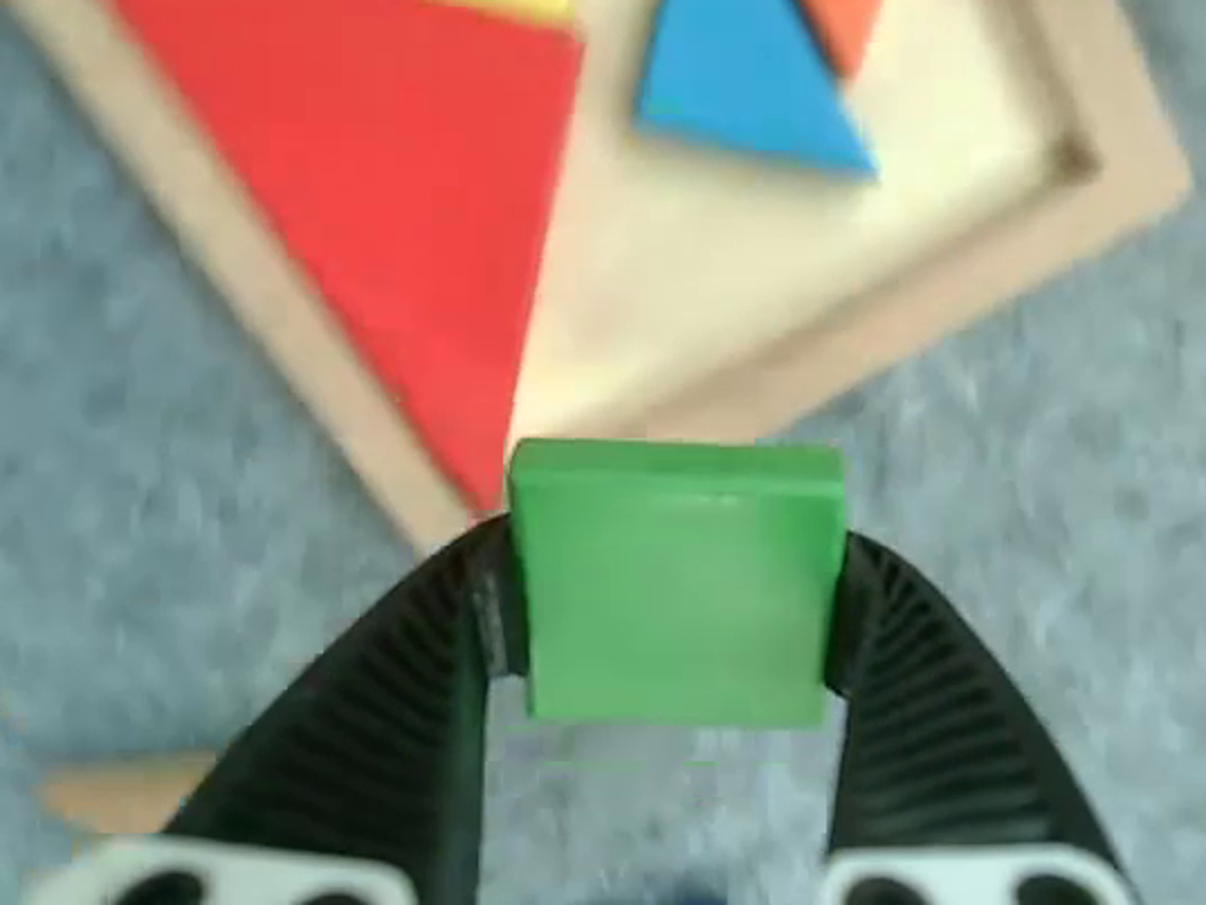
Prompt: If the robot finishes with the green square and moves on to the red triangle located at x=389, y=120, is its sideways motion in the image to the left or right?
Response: left

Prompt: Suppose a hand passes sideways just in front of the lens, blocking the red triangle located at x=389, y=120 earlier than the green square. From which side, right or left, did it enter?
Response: left

